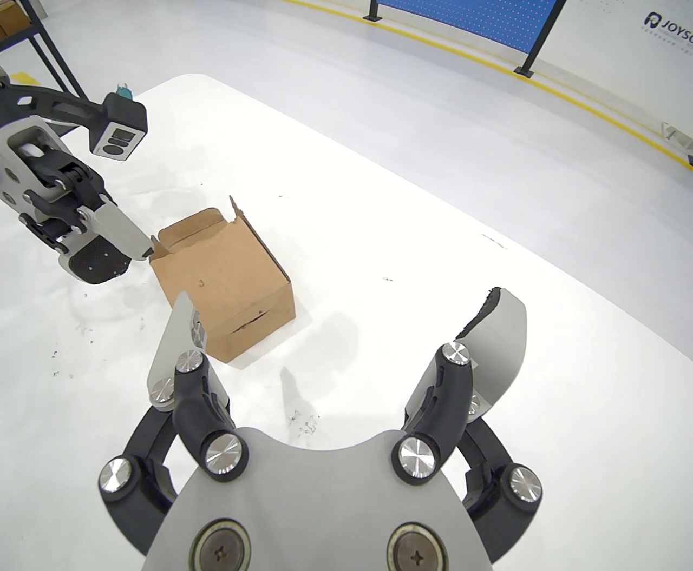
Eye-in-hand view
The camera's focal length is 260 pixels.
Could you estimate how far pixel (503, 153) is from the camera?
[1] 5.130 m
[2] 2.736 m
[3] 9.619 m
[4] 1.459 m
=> [4]
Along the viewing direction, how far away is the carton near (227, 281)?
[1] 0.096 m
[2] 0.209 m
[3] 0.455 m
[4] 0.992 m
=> [2]
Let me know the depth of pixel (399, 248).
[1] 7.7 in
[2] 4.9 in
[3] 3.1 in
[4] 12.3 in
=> [4]
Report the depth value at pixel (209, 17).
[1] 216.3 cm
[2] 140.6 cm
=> [1]
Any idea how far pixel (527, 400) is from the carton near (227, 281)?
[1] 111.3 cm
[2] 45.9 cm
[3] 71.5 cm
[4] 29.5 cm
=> [4]
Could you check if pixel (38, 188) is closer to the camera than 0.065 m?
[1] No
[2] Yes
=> [1]
